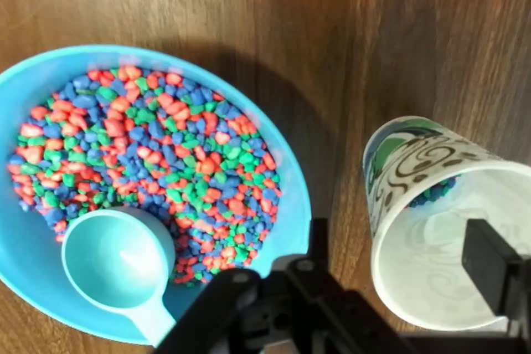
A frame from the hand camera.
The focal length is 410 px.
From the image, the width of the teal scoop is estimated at 0.063 m.
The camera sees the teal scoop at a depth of 0.249 m.
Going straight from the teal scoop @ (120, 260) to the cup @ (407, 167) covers 0.182 m.
